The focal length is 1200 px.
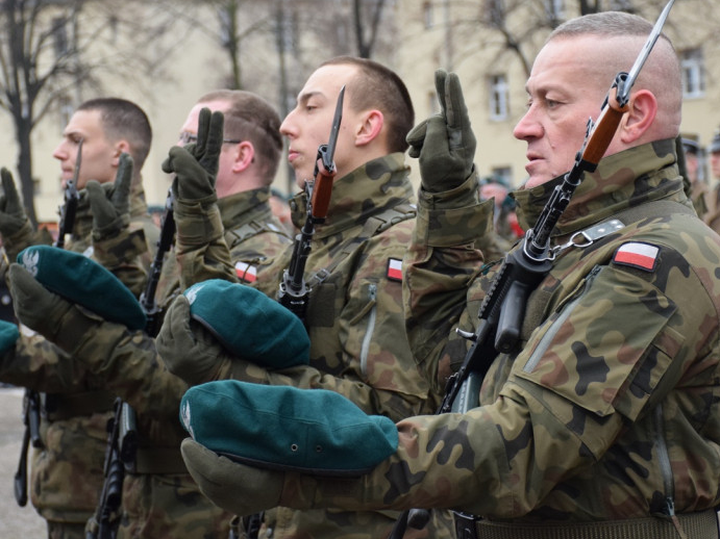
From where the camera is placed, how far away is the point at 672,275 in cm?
242

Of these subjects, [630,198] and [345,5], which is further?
[345,5]

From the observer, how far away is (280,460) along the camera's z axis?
2.12 m

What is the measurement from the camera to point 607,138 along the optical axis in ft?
8.24

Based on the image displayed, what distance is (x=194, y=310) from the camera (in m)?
3.52

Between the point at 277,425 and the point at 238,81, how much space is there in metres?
25.2

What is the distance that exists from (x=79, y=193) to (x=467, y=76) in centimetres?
3427

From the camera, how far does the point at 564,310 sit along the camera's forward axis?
2.45 meters

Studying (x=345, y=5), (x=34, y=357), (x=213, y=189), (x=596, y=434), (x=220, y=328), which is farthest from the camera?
(x=345, y=5)

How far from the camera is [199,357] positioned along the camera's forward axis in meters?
3.48

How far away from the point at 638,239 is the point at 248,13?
128 feet

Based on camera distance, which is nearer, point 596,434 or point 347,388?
point 596,434

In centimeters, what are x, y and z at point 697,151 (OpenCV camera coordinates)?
(311, -109, 1100)

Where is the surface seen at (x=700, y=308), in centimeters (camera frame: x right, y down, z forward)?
(69, 8, 243)

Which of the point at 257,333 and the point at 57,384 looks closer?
the point at 257,333

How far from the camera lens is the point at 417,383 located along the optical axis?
12.1ft

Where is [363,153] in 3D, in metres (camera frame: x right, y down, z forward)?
(0.01, -0.40, 4.13)

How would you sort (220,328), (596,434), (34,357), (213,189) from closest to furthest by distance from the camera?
1. (596,434)
2. (220,328)
3. (213,189)
4. (34,357)

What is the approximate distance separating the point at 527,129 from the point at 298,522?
1563 mm

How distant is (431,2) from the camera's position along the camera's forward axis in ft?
127

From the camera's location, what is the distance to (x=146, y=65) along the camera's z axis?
31666 mm

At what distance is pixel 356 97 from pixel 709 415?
2.00m

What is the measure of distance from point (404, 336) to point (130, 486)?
1.52 metres
